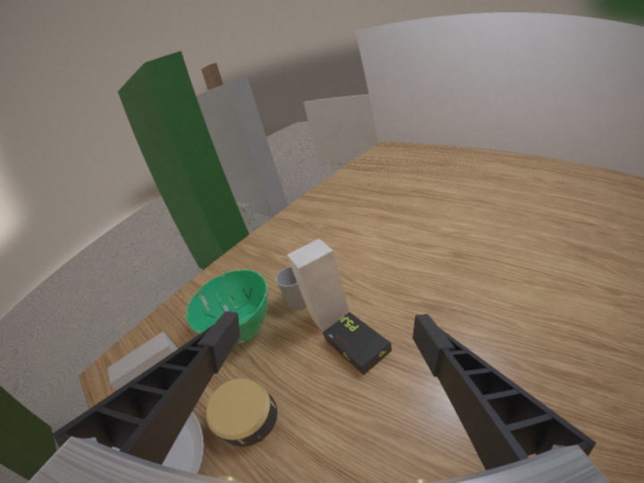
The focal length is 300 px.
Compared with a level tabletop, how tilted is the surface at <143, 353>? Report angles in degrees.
0

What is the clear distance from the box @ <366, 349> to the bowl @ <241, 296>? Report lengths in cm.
9

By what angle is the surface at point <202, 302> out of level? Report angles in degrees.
69

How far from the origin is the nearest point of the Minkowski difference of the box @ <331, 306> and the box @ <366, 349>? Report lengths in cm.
1

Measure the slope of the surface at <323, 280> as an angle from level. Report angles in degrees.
90

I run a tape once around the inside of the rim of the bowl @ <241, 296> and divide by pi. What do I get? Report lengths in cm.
13

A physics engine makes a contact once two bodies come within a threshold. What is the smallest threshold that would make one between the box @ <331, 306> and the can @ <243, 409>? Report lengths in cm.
12

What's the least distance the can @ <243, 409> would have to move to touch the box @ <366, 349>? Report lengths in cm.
10

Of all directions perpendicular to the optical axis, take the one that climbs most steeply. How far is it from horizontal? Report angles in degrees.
57

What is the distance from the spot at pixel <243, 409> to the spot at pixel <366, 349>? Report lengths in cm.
16

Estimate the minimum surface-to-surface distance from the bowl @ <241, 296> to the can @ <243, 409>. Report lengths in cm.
6

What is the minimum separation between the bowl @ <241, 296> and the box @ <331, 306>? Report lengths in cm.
5

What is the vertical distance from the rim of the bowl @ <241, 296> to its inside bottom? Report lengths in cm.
5

